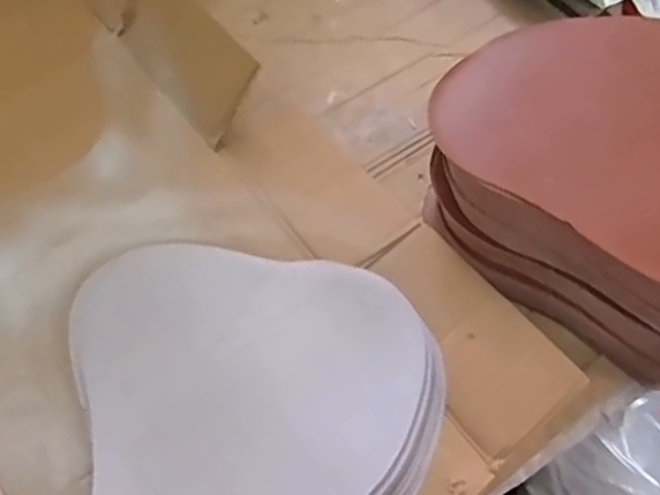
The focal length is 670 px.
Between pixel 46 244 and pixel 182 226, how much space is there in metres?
0.150

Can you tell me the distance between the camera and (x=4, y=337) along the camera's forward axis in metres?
0.719

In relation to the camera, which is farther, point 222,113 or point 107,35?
point 107,35

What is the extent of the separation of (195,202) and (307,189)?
5.08 inches

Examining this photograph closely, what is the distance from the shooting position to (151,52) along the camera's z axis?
2.859 ft

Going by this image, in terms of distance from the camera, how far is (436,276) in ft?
2.255

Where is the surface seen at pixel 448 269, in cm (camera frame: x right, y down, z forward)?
(12.2, 2.2, 68.8)

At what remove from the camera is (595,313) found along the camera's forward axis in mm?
638

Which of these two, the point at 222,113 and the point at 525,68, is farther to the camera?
the point at 222,113

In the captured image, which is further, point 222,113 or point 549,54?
point 222,113

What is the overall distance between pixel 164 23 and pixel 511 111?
1.528 feet

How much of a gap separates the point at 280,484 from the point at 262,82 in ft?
1.585

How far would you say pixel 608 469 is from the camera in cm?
73.8

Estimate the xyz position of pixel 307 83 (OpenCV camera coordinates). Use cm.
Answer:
(-2.8, -20.8, 85.2)

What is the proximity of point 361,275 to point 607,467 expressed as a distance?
0.360m

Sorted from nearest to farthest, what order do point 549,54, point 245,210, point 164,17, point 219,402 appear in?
point 219,402 → point 549,54 → point 245,210 → point 164,17

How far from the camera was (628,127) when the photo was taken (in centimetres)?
64.3

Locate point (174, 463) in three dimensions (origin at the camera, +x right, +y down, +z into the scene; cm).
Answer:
(-13.3, 18.6, 59.8)

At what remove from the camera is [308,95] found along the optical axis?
0.843 meters

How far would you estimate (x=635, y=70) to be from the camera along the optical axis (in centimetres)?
66.8

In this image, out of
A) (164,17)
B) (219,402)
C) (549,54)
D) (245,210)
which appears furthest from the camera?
(164,17)

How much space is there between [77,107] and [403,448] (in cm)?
57.4

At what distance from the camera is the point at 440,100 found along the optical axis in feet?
2.217
